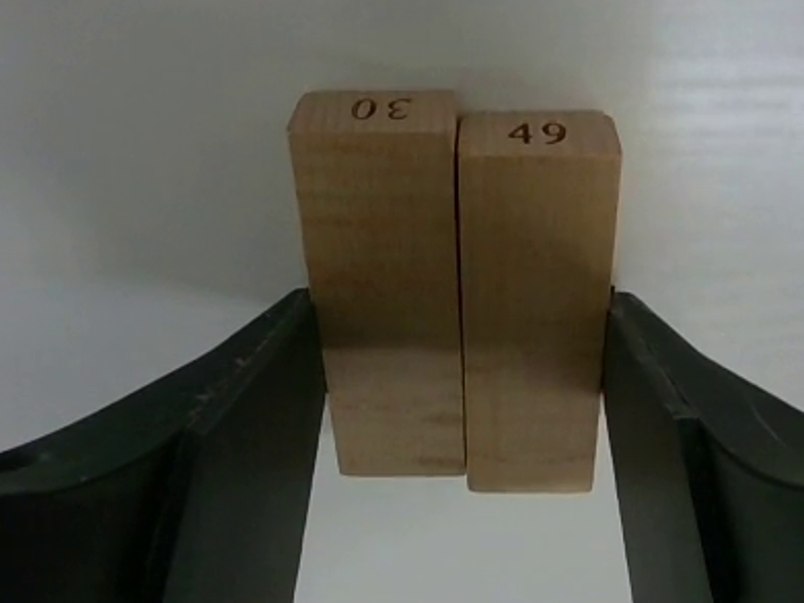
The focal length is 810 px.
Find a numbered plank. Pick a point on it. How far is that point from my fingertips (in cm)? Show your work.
Where the fingertips would meet: pixel (462, 305), depth ≈ 14.9 cm
Numbered plank: pixel (371, 151), depth ≈ 11.9 cm
Forward = object depth − fingertip depth = 11.9 − 14.9 = -3.0 cm
Right of the fingertips ≈ -1.2 cm
Down from the fingertips ≈ -2.6 cm
Straight-line distance = √(forward² + right² + down²) = √((-3.0)² + (-1.2)² + (-2.6)²) = 4.1 cm
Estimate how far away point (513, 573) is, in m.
0.203
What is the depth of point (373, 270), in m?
0.130
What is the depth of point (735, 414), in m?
0.086
